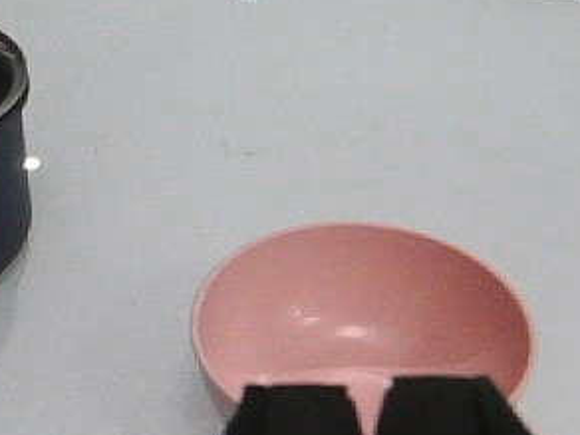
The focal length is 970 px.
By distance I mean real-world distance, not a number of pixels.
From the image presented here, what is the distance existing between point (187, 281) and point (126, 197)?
84 millimetres

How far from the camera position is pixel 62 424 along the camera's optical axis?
1.365 feet

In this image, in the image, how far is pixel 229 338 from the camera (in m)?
0.418

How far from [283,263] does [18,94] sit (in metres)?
0.147

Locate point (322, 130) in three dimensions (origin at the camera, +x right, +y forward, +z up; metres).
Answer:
(0.022, 0.636, 0.057)

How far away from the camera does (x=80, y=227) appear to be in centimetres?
53.2

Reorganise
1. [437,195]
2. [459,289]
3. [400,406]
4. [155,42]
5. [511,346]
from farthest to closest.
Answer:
1. [155,42]
2. [437,195]
3. [459,289]
4. [511,346]
5. [400,406]

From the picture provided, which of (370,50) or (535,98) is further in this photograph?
(370,50)

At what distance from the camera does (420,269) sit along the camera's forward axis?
17.40 inches

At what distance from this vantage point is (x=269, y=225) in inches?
21.37

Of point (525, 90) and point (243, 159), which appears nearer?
point (243, 159)

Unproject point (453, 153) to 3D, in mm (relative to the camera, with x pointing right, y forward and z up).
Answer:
(105, 616, 41)

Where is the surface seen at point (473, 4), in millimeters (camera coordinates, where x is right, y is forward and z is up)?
(160, 835, 185)

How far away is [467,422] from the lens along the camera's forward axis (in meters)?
0.105

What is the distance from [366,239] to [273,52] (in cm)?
31.9

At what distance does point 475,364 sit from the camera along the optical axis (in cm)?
41.1

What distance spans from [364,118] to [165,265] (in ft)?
0.675

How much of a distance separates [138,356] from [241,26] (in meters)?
0.385

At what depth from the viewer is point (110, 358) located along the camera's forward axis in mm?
449

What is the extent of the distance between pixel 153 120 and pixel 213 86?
2.52 inches

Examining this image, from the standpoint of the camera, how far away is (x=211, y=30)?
760 mm

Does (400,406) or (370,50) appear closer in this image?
(400,406)

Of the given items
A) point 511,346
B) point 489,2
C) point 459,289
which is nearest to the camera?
point 511,346
